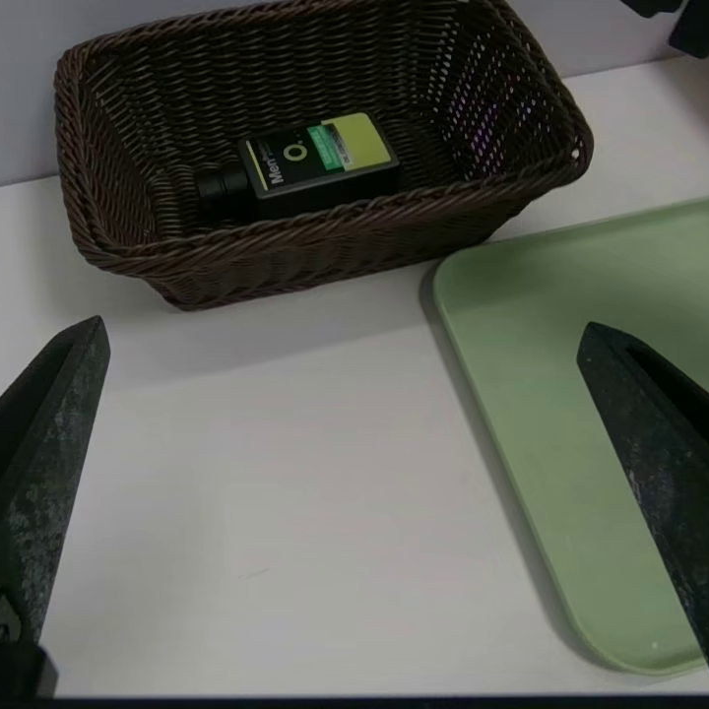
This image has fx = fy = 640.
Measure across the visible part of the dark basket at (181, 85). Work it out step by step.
True size ≈ 29.7 cm
Edge pixels: (62, 188), (565, 89)
Size in the image = √((565 − 62)² + (188 − 89)²) = 513 px
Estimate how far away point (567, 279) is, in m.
0.425
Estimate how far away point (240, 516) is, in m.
0.356
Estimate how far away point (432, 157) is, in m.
0.479
